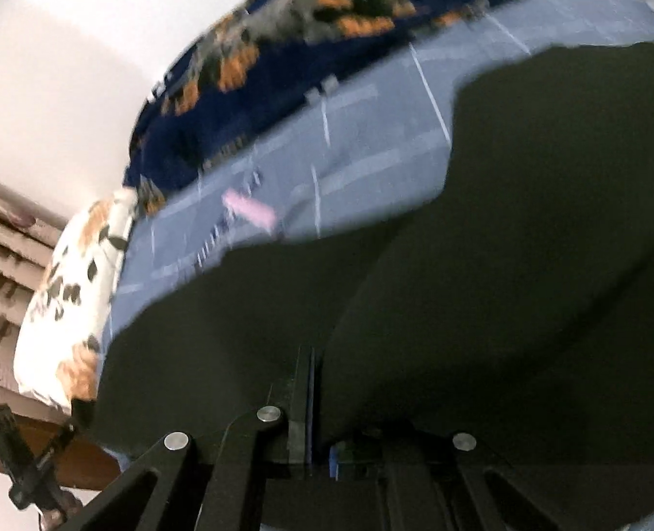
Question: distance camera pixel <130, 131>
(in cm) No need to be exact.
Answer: 56

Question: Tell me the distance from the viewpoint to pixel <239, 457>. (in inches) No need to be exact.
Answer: 2

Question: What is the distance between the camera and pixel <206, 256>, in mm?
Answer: 352

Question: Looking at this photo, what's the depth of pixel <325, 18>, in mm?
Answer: 261

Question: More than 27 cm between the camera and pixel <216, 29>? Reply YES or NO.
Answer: YES

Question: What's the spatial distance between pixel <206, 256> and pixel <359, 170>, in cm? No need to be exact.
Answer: 22

